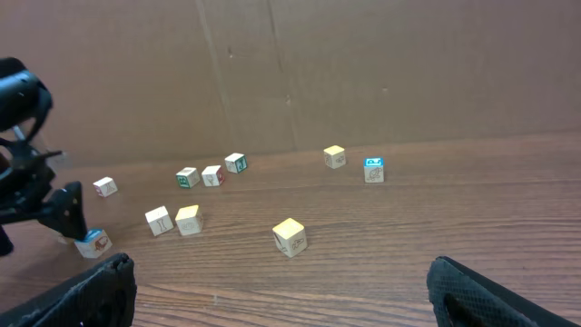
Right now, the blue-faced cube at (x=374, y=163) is 400 mm from the gripper tips.
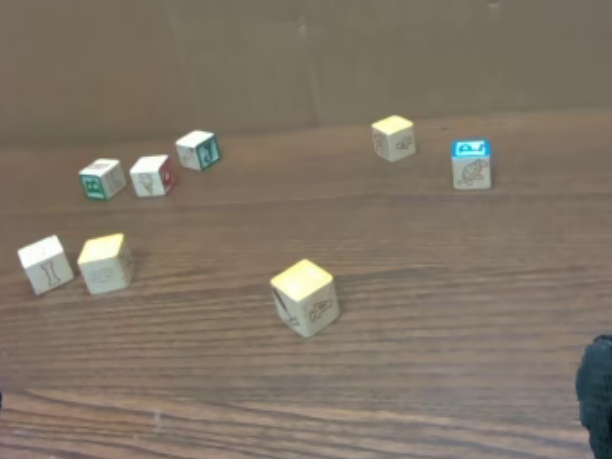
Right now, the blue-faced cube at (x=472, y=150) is 397 mm from the gripper tips.
